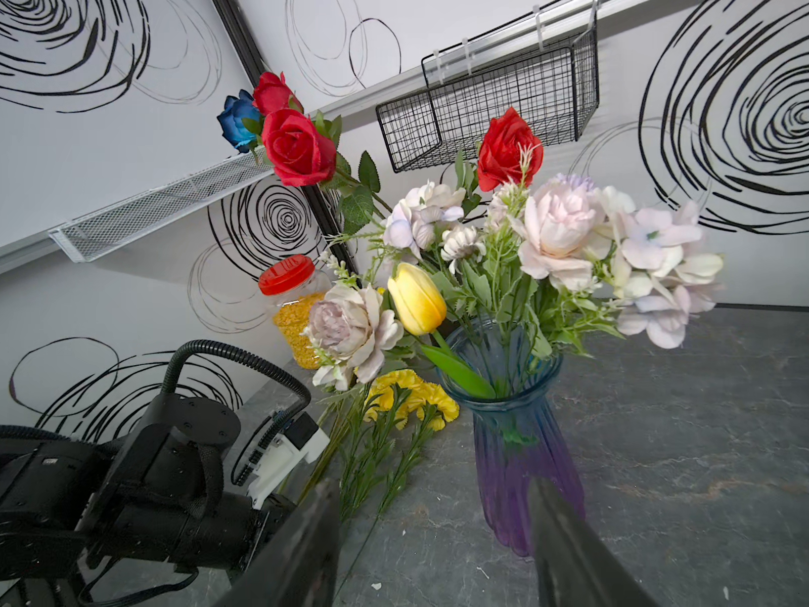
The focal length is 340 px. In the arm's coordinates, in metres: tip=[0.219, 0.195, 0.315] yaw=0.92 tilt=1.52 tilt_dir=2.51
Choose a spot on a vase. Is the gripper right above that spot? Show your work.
Vase: pixel (520, 445)
Where the gripper would land: below the image
Error right in the image ≈ 0.027 m
Error up in the image ≈ 0.130 m
Image right, in the arm's axes = (cos(yaw), sin(yaw)) = (cos(0.92), sin(0.92)) = (0.606, 0.796)
Image up, in the arm's axes = (-sin(yaw), cos(yaw)) = (-0.796, 0.606)
Move = error right * image right + error up * image up = 0.027 * (0.606, 0.796) + 0.130 * (-0.796, 0.606) = (-0.087, 0.100) m
New position = tip + move = (0.219, 0.195) + (-0.087, 0.100) = (0.132, 0.295) m
Length of the move = sqrt((-0.087)^2 + 0.100^2) = 0.133 m
Lined up (within 0.02 m)? 0.133 >= 0.02, so no
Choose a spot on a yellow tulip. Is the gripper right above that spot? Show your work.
Yellow tulip: pixel (419, 302)
Where the gripper would land: below the image
Error right in the image ≈ -0.015 m
Error up in the image ≈ 0.130 m
Image right, in the arm's axes = (cos(yaw), sin(yaw)) = (cos(0.92), sin(0.92)) = (0.606, 0.796)
Image up, in the arm's axes = (-sin(yaw), cos(yaw)) = (-0.796, 0.606)
Move = error right * image right + error up * image up = -0.015 * (0.606, 0.796) + 0.130 * (-0.796, 0.606) = (-0.113, 0.067) m
New position = tip + move = (0.219, 0.195) + (-0.113, 0.067) = (0.106, 0.262) m
Length of the move = sqrt((-0.113)^2 + 0.067^2) = 0.131 m
Lined up (within 0.02 m)? 0.131 >= 0.02, so no
